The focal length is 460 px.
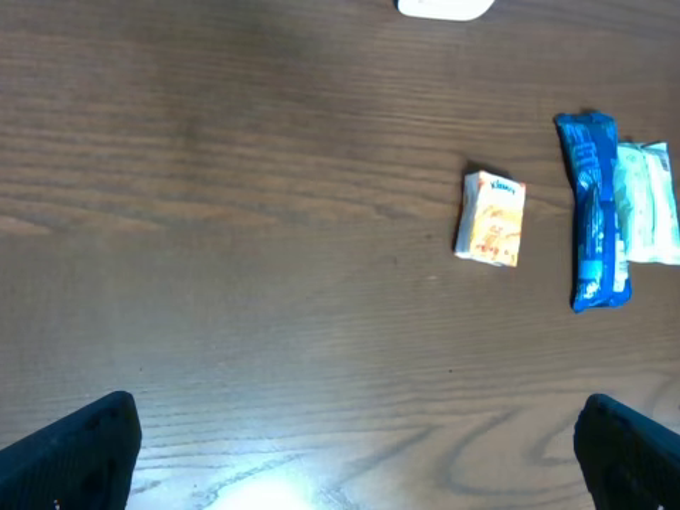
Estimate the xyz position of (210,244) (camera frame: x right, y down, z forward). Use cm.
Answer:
(-9.7, -0.8, 34.7)

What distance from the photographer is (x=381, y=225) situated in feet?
1.278

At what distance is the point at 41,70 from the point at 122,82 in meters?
0.051

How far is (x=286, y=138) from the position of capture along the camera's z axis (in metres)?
0.371

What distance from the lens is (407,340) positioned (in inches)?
15.31

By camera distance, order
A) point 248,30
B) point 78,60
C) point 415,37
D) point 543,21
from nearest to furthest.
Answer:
point 78,60 → point 248,30 → point 415,37 → point 543,21

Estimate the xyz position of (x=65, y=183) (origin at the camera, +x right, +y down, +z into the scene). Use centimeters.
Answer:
(-18.9, -4.9, 32.2)

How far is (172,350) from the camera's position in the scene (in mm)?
334

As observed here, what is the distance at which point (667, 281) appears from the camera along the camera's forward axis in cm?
48.6

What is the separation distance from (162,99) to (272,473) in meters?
0.293

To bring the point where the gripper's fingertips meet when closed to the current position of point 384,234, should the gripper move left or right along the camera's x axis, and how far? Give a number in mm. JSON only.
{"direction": "right", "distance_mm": 36}

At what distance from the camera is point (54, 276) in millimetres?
316

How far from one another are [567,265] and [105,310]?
1.335ft

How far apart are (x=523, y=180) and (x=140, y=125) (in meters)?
0.338

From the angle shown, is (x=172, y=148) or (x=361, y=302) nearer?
(x=172, y=148)

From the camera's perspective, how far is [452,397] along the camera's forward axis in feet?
1.304

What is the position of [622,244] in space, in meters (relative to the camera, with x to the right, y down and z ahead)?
(0.272, -0.010, 0.431)

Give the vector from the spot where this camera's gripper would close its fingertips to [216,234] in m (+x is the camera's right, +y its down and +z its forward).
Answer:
(-0.095, -0.049, 0.254)

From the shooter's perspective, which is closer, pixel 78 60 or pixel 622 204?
pixel 78 60

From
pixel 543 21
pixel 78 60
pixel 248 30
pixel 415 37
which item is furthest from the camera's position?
pixel 543 21

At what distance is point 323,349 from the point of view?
14.45 inches

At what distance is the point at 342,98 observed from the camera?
15.25 inches

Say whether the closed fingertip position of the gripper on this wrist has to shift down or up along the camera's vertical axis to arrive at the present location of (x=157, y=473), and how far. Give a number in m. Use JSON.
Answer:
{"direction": "down", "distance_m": 0.121}

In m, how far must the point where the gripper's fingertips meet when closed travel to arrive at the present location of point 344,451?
0.297

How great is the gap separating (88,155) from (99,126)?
2.2cm

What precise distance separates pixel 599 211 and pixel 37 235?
46.4cm

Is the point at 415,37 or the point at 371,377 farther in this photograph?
the point at 415,37
